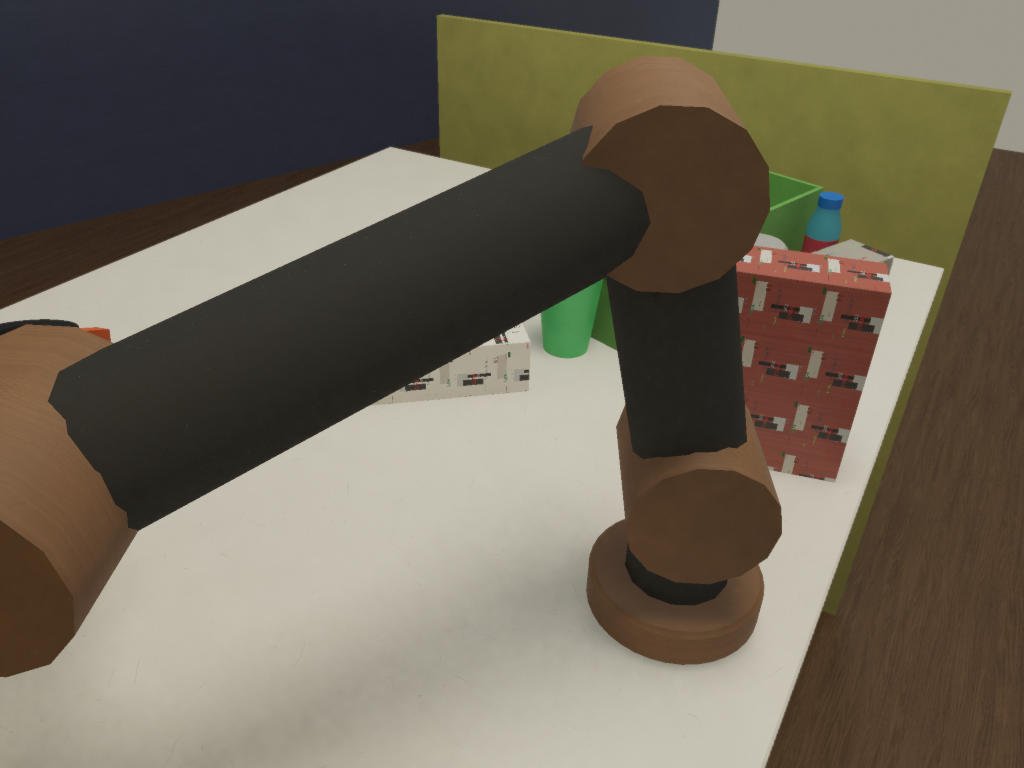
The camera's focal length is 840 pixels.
Say whether the box @ (807, 351) is located less than 1000mm from the camera that shot this.
Answer:
yes
Tell me if the spot at (61, 206) is farther away than the spot at (113, 643).
Answer:
yes
Could you work out the distance between the box @ (807, 351) and the spot at (693, 601)?
Answer:
Close to 256mm.
Camera distance of the spot at (655, 121)?
Answer:
414mm, roughly.
Estimate the distance from the camera to the spot at (352, 533).
Answer:
Its depth is about 726mm.
Depth reading at the spot at (858, 294)?
Answer:
Depth: 698mm.
